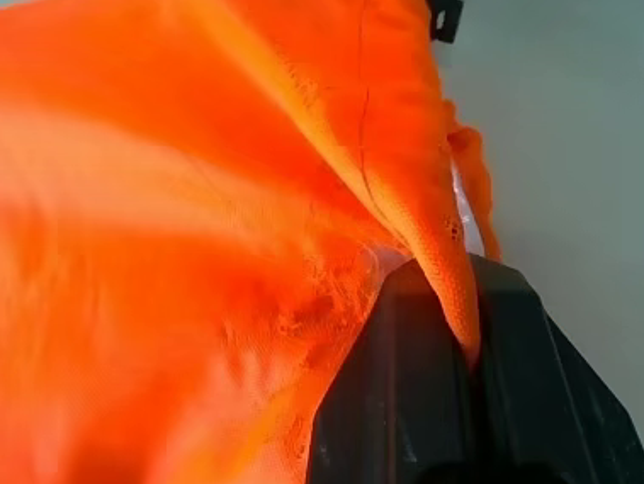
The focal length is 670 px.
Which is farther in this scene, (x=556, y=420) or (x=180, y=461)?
(x=180, y=461)

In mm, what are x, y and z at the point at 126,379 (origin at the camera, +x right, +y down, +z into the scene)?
(-35, 25, 125)

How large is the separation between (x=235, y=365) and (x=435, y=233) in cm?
5.2

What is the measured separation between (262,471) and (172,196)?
5.0cm

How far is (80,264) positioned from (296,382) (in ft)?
0.18

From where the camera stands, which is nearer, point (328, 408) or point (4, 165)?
point (328, 408)

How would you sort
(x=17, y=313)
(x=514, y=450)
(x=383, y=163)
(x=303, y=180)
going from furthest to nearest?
(x=17, y=313) → (x=303, y=180) → (x=383, y=163) → (x=514, y=450)

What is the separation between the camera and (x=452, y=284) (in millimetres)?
73

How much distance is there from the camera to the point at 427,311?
0.241 feet

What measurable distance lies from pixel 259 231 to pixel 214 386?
0.03 metres

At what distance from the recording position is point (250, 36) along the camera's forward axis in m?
0.11

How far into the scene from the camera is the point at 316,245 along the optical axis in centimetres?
10.8

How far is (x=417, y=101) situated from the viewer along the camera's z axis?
0.09m

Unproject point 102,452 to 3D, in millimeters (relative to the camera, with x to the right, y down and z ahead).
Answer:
(-39, 38, 125)

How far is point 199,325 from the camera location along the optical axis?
0.12m

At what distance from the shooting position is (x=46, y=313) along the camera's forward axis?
139mm

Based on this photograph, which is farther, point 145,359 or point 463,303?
point 145,359

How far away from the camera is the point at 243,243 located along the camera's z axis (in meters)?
0.12

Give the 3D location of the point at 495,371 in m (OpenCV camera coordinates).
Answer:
(0.017, 0.013, 0.067)

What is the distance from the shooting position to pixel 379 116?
0.09 meters

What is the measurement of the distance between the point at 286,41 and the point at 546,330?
0.206 feet

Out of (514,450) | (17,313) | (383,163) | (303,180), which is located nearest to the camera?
(514,450)

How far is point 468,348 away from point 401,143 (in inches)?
1.15
